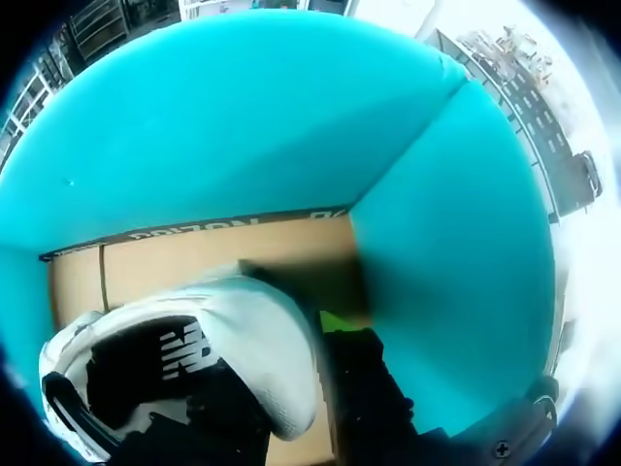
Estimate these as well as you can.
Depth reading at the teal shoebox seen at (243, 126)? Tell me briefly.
Roughly 59 millimeters from the viewpoint.
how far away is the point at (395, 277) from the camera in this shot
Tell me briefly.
Roughly 120 millimeters from the viewpoint.
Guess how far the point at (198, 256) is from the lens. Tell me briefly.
Estimated at 150 millimeters.
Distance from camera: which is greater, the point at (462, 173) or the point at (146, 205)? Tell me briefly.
The point at (146, 205) is further away.
